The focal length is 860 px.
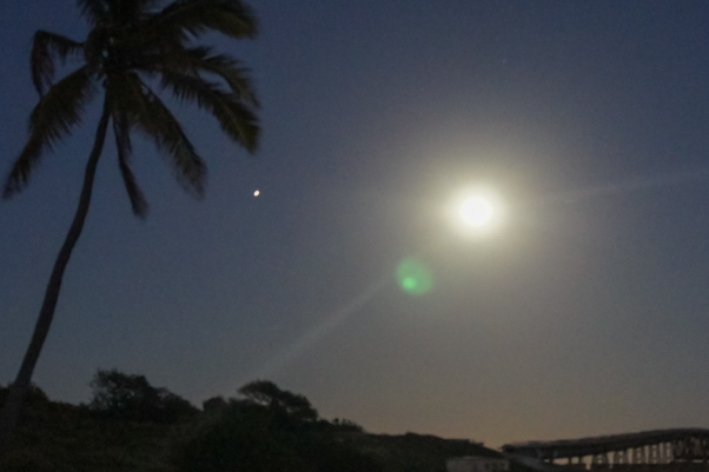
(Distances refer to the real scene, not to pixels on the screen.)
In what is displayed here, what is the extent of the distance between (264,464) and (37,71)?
18.1m

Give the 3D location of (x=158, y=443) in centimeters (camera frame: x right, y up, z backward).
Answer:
(-699, -749, -3179)

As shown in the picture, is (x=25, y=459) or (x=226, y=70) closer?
(x=226, y=70)

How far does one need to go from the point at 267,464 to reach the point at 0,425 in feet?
55.7

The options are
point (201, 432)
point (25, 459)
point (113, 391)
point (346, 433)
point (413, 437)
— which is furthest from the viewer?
point (413, 437)

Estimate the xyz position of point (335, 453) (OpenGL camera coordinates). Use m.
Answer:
(-0.87, -10.29, -40.64)

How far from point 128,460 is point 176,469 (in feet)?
5.83

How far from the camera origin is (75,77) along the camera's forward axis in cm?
1577

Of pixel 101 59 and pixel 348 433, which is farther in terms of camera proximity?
pixel 348 433

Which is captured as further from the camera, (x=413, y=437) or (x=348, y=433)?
(x=413, y=437)

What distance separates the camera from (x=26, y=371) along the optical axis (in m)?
14.8

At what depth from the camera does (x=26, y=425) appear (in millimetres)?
29322

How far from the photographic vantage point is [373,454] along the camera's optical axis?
43112 millimetres

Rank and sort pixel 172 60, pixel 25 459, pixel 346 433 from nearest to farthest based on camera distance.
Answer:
pixel 172 60 < pixel 25 459 < pixel 346 433

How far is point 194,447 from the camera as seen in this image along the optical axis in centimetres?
3015

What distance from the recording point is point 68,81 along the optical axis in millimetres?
15747

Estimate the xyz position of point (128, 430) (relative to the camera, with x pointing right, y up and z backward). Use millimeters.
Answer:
(-8569, -7478, -33986)

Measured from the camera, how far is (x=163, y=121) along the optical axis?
53.1 feet

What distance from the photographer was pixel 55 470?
23120mm

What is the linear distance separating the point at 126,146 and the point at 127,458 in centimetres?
1487

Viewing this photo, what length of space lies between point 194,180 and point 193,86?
5.71ft

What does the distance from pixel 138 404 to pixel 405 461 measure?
67.9ft

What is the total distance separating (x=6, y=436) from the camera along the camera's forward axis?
14.4 m
